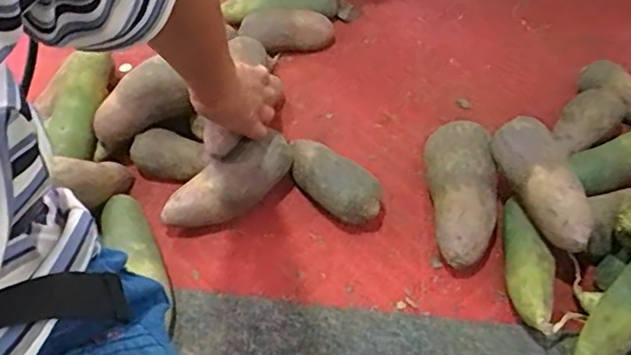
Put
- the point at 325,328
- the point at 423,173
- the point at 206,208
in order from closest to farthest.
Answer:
the point at 325,328
the point at 206,208
the point at 423,173

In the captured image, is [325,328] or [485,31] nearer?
[325,328]

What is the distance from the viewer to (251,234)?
71.8 cm

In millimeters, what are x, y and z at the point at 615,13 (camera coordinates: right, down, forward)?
(514, -282, 982)

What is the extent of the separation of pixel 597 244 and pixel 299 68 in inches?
20.01

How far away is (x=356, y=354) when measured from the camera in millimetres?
601

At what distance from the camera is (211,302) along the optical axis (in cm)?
64.7

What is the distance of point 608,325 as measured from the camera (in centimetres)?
53.6

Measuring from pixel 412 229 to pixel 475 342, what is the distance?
0.161 metres

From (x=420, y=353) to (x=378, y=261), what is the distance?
12.2 centimetres

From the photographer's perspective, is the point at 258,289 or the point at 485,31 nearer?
the point at 258,289

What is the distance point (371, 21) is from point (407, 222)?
1.437ft

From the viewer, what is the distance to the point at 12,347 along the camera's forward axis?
8.72 inches

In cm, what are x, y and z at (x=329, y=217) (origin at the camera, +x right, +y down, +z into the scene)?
(1.8, 5.1, 72.6)

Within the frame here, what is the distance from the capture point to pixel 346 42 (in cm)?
96.9

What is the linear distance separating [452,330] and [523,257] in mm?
117

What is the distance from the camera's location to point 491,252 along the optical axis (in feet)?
2.185

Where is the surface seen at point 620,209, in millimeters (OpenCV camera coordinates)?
(319, 34, 598)

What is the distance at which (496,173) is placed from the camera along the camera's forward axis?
2.230 feet

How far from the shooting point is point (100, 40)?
0.245m

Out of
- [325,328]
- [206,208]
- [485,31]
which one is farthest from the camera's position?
[485,31]

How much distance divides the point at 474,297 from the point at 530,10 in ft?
1.881
